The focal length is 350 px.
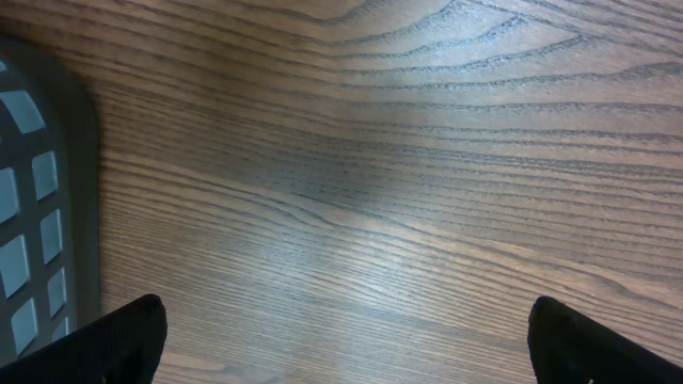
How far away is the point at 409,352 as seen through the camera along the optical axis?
26.3 centimetres

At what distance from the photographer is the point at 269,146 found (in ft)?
0.669

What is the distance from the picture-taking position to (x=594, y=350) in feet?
0.224

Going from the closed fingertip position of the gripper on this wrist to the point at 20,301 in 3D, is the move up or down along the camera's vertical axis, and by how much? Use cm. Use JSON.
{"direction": "down", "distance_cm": 1.8}

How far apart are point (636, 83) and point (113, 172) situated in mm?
302

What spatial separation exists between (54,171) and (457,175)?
0.212m

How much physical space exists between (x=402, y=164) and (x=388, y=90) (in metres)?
0.043

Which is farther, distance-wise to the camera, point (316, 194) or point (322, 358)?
point (322, 358)

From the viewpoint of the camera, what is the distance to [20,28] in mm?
186

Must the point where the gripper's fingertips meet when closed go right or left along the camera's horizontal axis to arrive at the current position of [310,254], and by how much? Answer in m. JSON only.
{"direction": "left", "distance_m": 0.021}

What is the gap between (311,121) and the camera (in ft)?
0.642

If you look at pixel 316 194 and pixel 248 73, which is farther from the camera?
pixel 316 194

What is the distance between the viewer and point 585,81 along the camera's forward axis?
0.177m

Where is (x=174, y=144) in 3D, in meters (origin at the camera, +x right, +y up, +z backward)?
(-0.101, 0.029, -0.207)

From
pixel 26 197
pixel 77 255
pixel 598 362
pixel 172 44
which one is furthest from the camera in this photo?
pixel 77 255

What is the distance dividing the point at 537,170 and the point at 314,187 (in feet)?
0.428

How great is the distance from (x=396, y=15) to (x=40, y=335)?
0.255m

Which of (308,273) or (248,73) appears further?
(308,273)

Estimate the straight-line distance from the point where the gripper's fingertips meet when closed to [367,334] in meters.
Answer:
0.179

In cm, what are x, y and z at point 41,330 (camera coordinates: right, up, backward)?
(-16.5, -7.5, -18.8)

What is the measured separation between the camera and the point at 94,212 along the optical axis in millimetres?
223

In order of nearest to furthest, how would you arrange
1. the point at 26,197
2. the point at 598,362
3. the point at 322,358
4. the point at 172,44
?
the point at 598,362 < the point at 26,197 < the point at 172,44 < the point at 322,358

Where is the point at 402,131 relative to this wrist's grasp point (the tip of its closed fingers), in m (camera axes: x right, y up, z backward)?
(0.034, 0.068, -0.099)

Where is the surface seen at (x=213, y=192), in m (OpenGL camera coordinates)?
(-0.082, 0.000, -0.219)

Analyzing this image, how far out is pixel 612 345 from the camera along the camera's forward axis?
6.8 centimetres

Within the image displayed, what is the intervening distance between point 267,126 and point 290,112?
1.6cm

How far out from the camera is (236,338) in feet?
0.885
